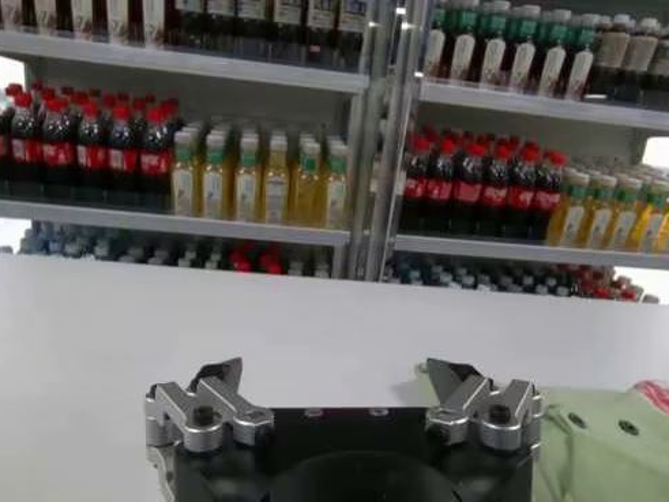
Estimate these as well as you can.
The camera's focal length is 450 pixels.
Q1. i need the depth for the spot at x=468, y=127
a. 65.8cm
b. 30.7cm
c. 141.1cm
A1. c. 141.1cm

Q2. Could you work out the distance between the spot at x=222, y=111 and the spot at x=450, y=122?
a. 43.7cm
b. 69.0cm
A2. b. 69.0cm

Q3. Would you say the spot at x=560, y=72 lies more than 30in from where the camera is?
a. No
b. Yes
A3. b. Yes

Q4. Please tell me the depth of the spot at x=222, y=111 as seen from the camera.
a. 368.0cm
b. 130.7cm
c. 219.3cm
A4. b. 130.7cm

